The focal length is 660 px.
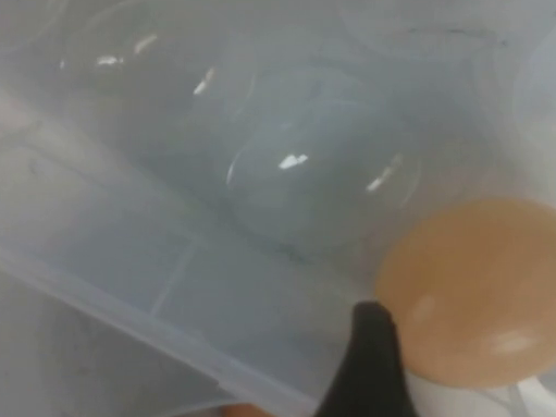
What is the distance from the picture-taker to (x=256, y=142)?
174 millimetres

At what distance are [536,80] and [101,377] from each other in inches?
5.92

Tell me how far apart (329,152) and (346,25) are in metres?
0.033

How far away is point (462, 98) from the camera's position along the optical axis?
169 mm

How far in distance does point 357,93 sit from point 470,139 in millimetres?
32

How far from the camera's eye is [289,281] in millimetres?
179

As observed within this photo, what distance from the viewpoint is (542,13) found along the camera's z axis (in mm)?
162

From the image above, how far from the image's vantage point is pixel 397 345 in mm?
97

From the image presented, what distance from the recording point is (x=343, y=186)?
0.177m

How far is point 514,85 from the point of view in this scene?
0.167 metres

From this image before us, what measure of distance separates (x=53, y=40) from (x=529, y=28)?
119mm

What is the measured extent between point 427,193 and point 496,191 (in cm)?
1.8

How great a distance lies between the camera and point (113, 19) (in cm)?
17.1

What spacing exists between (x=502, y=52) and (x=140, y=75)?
0.092 metres

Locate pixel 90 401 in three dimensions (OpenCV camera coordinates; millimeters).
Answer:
(-58, 60, 205)

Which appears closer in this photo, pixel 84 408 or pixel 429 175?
pixel 429 175

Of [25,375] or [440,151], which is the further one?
[25,375]

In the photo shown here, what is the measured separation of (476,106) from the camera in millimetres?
170

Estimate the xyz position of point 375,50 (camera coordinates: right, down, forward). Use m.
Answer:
(0.025, -0.040, 0.168)

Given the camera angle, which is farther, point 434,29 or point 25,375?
point 25,375

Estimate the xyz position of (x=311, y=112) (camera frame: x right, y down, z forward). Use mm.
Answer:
(9, -25, 174)
